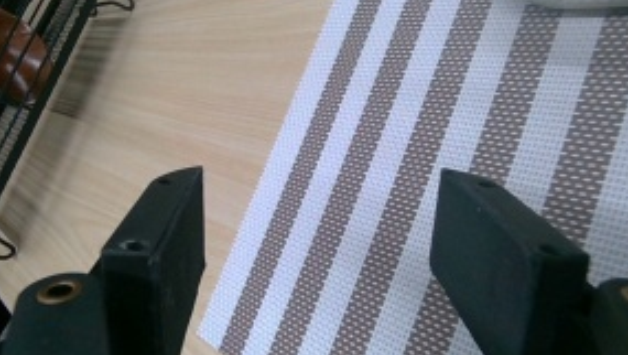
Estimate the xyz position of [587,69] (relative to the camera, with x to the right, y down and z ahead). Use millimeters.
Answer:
(75, -30, 138)

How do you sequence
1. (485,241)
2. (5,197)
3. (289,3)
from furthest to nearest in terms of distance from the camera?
(5,197)
(289,3)
(485,241)

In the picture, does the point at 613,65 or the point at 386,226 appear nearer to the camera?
the point at 613,65

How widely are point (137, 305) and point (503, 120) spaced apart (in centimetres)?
11.9

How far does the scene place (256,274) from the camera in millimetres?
182

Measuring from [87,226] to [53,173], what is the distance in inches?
3.06

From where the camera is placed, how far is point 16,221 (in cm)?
32.8

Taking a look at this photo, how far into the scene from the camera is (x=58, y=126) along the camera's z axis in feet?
1.117

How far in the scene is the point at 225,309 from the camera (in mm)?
184

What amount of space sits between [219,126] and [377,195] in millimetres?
96

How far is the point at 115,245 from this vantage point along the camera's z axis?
0.225 ft

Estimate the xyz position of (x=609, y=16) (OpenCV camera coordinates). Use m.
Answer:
(0.082, -0.045, 0.139)

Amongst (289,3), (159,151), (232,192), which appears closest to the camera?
(232,192)

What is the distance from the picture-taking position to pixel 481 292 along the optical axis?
8.6 centimetres

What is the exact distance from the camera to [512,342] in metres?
0.077

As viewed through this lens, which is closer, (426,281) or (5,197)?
(426,281)

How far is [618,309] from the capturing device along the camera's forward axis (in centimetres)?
6.5

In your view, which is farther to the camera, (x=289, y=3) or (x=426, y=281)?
(x=289, y=3)

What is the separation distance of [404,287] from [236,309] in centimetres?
6.8

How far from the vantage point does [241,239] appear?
0.193m

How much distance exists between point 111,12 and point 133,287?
0.348m

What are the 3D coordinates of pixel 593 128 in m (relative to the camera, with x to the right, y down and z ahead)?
(0.073, -0.013, 0.132)

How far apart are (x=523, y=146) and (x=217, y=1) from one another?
19.5 centimetres
